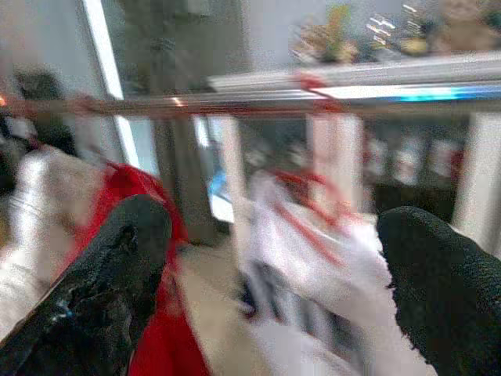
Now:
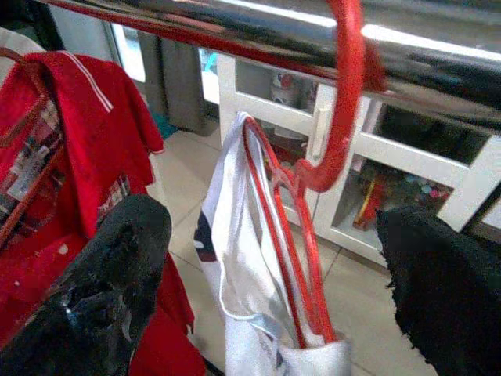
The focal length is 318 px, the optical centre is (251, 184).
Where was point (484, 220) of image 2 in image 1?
hidden
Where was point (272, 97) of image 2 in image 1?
hidden
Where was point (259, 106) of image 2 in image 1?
hidden
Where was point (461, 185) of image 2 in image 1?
hidden
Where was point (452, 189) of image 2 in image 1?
hidden
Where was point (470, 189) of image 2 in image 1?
hidden
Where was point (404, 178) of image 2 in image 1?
hidden
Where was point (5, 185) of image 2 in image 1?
hidden
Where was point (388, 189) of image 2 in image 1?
hidden
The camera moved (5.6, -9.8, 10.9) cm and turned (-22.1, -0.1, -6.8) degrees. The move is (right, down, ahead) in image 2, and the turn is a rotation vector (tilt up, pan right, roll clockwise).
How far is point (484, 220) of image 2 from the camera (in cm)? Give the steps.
In image 1: hidden, so can't triangulate
Estimated depth ≈ 73.6 cm
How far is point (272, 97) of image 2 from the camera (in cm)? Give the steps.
In image 1: hidden, so can't triangulate
Estimated depth ≈ 103.1 cm
